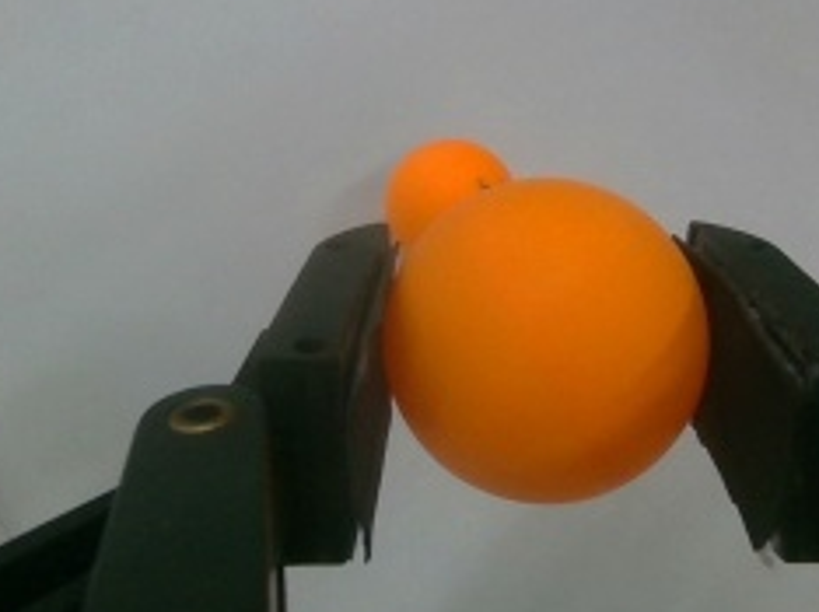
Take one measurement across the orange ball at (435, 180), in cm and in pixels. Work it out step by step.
Real size ≈ 3.3 cm
Opposite edges: (386, 212), (483, 149)
Size in pixels = √((483 - 386)² + (212 - 149)²) = 116 px
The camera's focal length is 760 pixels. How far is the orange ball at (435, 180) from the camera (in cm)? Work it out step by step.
Distance from the camera = focal length × real size / size in pixels = 760 × 3.3 / 116 = 21.6 cm
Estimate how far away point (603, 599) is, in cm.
19.2
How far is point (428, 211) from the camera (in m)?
0.21
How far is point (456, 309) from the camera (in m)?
0.07
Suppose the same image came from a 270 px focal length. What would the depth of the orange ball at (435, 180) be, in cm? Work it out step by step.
Distance from the camera = focal length × real size / size in pixels = 270 × 3.3 / 116 = 7.7 cm
